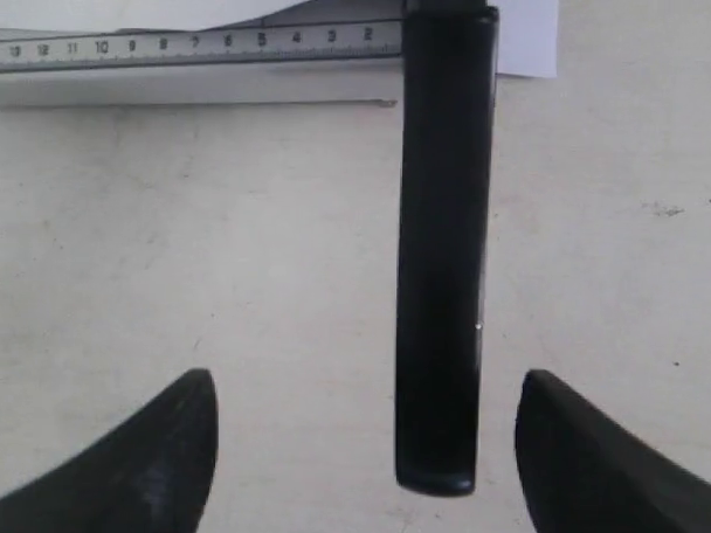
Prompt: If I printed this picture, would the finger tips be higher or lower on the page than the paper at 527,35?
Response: lower

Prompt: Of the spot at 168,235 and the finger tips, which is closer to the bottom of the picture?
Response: the finger tips

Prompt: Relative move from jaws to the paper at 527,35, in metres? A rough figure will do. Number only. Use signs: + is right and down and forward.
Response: 0.05, -0.07, 0.09

